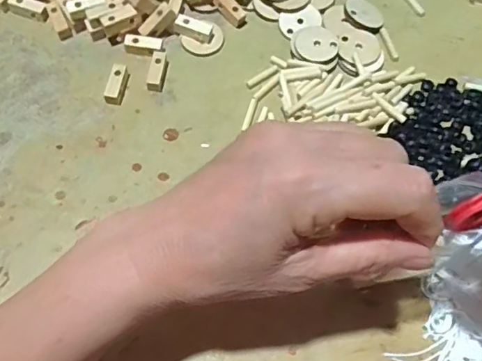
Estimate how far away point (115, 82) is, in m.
0.365
